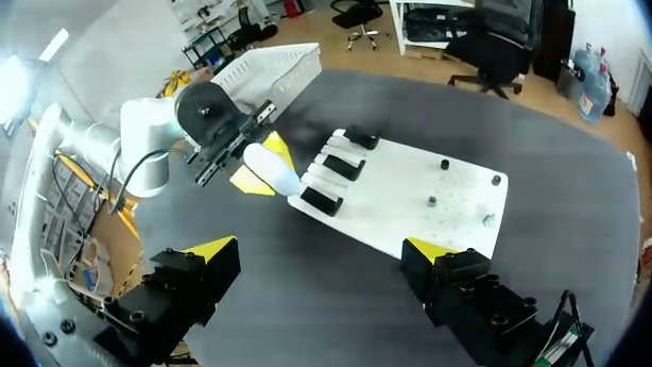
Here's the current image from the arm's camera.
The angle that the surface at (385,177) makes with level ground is 0°.
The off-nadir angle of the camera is 37°.
